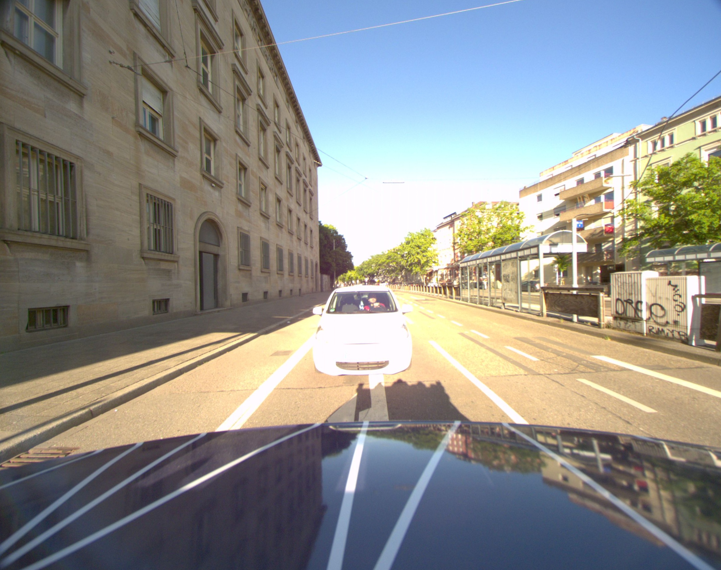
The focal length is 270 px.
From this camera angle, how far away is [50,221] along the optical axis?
6.48 m

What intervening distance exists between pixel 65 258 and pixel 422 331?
975cm

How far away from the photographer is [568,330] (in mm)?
7579

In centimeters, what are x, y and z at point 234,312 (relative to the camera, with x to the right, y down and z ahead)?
(-655, 144, 1419)

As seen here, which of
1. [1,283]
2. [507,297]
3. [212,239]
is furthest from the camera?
[212,239]

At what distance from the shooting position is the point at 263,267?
19.2 m

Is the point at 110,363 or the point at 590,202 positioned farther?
the point at 590,202

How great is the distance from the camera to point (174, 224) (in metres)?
10.6

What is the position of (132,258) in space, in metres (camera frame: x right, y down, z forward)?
(-7.22, -0.84, 8.75)

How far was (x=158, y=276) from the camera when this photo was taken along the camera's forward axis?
32.2 feet

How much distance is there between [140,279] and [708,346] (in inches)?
562

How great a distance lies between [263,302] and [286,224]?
29.5 ft

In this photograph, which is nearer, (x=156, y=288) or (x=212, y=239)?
(x=156, y=288)

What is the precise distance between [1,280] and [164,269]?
4.47m

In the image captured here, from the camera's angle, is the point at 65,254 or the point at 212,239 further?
the point at 212,239

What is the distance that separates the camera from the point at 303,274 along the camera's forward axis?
30.8 meters

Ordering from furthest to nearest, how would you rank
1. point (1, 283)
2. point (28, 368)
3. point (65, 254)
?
point (65, 254), point (1, 283), point (28, 368)

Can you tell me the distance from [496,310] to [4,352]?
1548cm

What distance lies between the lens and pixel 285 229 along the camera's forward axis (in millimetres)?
24459

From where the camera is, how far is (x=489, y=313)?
12.3m

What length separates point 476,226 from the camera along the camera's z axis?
40.8 metres

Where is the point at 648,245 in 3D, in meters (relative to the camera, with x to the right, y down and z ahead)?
(29.05, -4.02, 26.63)

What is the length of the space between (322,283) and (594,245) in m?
39.0
